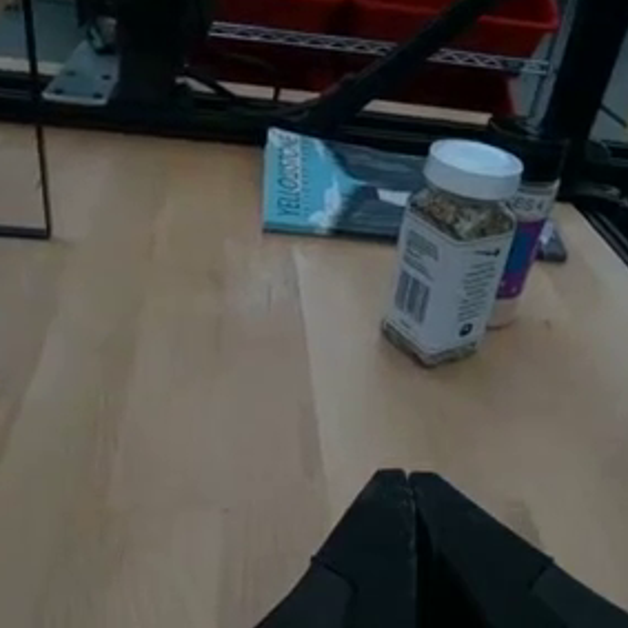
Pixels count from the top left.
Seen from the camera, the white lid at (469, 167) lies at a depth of 32.8 centimeters.
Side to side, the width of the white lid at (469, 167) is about 4.4 centimeters.
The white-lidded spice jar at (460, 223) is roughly 5.2 centimeters across.
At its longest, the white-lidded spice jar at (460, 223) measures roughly 11.1 centimeters.
